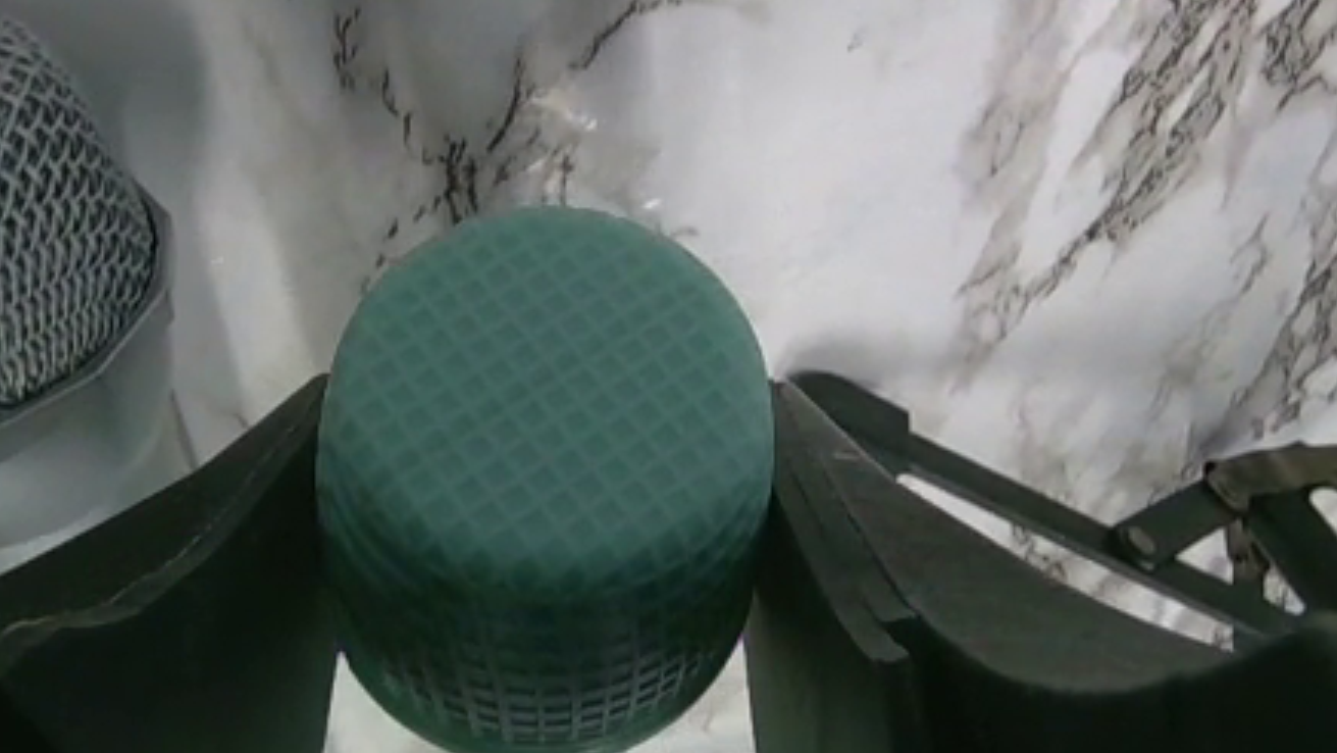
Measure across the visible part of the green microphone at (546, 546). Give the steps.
True size ≈ 3.8 cm
Edge pixels: (325, 546), (754, 546)
Size in the image = 754 − 325 = 429 px
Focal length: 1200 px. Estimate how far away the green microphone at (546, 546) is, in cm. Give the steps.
Distance = focal length × true size ÷ size in the image = 1200 × 3.8 ÷ 429 = 10.6 cm
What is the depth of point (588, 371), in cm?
11.0
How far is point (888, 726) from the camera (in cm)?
6.7
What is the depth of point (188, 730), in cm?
7.9
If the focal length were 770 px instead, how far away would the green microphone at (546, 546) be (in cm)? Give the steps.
Distance = focal length × true size ÷ size in the image = 770 × 3.8 ÷ 429 = 6.8 cm
